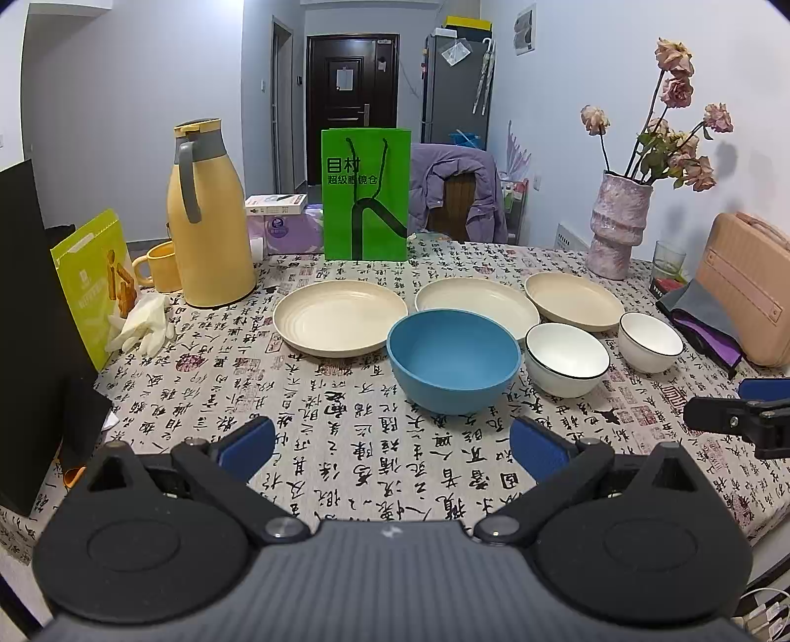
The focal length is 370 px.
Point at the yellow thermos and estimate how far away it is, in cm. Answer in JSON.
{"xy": [210, 217], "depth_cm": 51.6}
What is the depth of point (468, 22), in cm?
240.8
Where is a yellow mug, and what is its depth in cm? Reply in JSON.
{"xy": [161, 266], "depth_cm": 61.3}
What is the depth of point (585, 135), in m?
1.375
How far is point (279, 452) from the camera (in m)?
0.360
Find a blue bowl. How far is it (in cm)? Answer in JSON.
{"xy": [454, 358], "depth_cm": 46.7}
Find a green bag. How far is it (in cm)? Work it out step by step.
Location: (366, 192)
Edges: (321, 193), (408, 194)
Apparent size = sqrt((408 - 321)**2 + (194 - 193)**2) = 87 px
Physical size ~ 17.5 cm
Depth = focal length * physical size / apparent size = 370 * 17.5 / 87 = 74.4 cm
